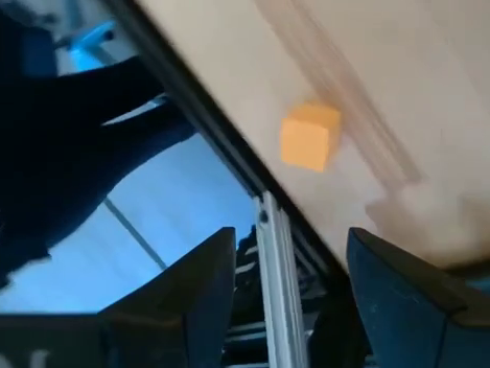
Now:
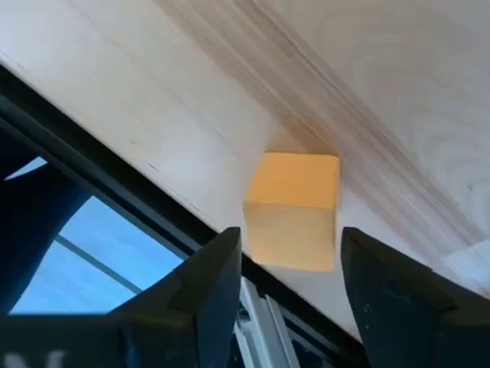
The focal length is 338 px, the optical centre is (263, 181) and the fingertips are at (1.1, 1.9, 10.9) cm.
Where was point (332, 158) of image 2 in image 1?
[338, 112]
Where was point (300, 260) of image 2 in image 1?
[306, 161]
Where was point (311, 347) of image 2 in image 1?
[306, 261]
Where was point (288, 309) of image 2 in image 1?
[295, 224]
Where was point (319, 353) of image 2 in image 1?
[311, 270]
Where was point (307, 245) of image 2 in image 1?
[312, 148]
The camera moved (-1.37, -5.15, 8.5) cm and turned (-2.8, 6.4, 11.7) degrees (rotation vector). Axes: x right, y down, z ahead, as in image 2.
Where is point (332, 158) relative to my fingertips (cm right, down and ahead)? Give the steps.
In image 1: (338, 112)
Lens distortion: small
Without the rotation = (338, 112) rotated by (2.8, -6.4, -11.7) degrees = (283, 86)
Disparity in y = 86 - 158 = -72 px
Pixels from centre = 86 - 181 = -95 px
Depth = (focal length * move down - pixels from centre * move ahead) / disparity = (338 * (-5.15) - (-95) * 8.5) / (-72) = (-1740.7 - (-807.5)) / (-72) = -933.2 / (-72) = 13.0 cm
Right of the camera = (x - centre x) * depth / focal length = (332 - 263) * 13.0 / 338 = 2.7 cm
Down from the camera = (y - centre y) * depth / focal length = (158 - 181) * 13.0 / 338 = -0.9 cm
From the fingertips = (right, down, depth) - fingertips = (2.7, -0.9, 13.0) - (1.1, 1.9, 10.9) = (1.6, -2.8, 2.1) cm
Would closing now pinch that exact spot? no
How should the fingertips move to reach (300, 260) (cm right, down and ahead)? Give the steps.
In image 1: (306, 161)
Lens distortion: small
Without the rotation = (306, 161) rotated by (2.8, -6.4, -11.7) degrees = (262, 140)
Disparity in y = 140 - 260 = -120 px
Pixels from centre = 140 - 181 = -41 px
Depth = (focal length * move down - pixels from centre * move ahead) / disparity = (338 * (-5.15) - (-41) * 8.5) / (-120) = (-1740.7 - (-348.5)) / (-120) = -1392.2 / (-120) = 11.6 cm
Right of the camera = (x - centre x) * depth / focal length = (300 - 263) * 11.6 / 338 = 1.3 cm
Down from the camera = (y - centre y) * depth / focal length = (260 - 181) * 11.6 / 338 = 2.7 cm
From the fingertips = (right, down, depth) - fingertips = (1.3, 2.7, 11.6) - (1.1, 1.9, 10.9) = (0.2, 0.8, 0.7) cm
Would closing now pinch that exact spot? maybe
